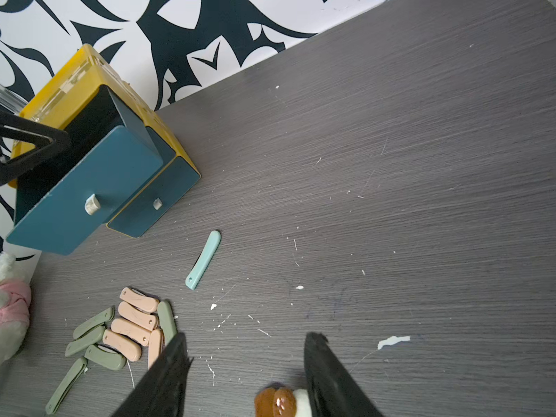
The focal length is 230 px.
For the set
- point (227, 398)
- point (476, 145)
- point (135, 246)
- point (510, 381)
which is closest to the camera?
point (510, 381)

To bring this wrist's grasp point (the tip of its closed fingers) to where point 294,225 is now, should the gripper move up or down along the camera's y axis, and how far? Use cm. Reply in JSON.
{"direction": "up", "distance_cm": 2.7}

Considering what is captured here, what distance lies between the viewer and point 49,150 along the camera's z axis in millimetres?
210

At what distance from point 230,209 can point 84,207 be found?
0.686ft

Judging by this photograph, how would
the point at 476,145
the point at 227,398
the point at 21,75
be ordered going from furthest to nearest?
the point at 21,75 > the point at 476,145 > the point at 227,398

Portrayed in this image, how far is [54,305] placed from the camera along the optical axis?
18.37 inches

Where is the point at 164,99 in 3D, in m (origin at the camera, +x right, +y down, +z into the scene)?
(-0.343, -0.304, 0.664)

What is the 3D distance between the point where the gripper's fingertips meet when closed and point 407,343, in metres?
0.232

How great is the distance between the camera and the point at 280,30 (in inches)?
21.23

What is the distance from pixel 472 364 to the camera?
0.783ft

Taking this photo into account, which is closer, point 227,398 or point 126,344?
point 227,398

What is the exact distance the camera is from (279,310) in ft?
1.019

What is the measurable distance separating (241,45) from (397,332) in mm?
612

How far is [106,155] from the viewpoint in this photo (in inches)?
9.35

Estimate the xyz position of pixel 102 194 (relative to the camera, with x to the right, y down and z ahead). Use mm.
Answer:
(-214, -16, 261)

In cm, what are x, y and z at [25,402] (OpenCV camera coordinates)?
(-48.2, 34.7, 38.8)

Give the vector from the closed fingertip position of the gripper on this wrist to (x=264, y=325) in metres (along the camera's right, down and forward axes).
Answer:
(-0.009, 0.094, 0.215)

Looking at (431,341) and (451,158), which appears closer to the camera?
(431,341)

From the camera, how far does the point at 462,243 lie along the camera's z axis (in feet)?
0.915

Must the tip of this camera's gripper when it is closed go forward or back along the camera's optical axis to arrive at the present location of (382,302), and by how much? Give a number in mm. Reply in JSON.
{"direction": "forward", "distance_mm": 185}

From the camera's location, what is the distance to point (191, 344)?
331 millimetres

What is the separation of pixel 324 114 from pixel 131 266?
1.477 feet

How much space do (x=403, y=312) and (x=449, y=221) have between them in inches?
4.39

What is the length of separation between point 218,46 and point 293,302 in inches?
22.42

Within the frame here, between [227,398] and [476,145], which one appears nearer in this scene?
[227,398]

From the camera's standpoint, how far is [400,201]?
317 mm

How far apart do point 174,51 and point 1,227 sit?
0.643m
